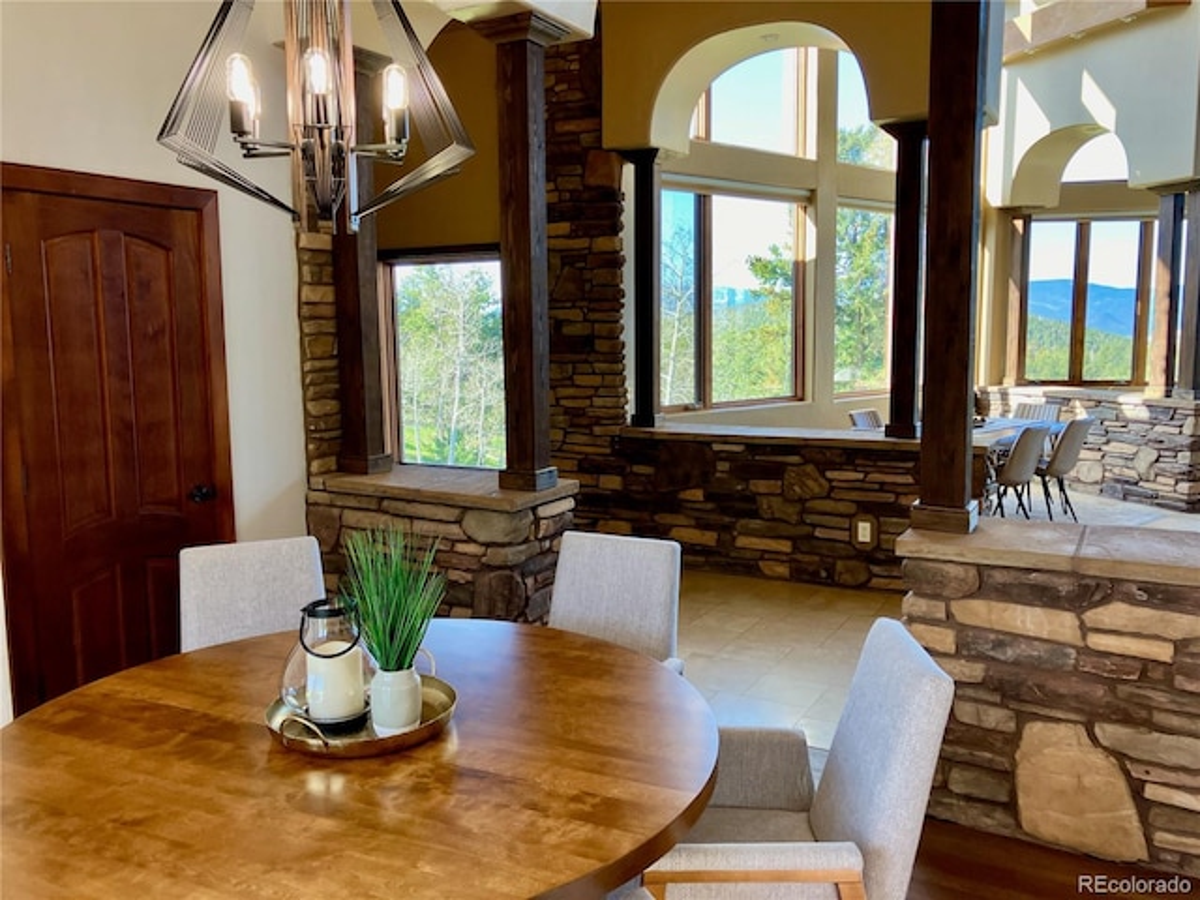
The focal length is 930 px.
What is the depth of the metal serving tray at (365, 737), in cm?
177.8
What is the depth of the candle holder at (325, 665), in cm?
179.6
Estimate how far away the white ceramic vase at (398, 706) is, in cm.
178.9
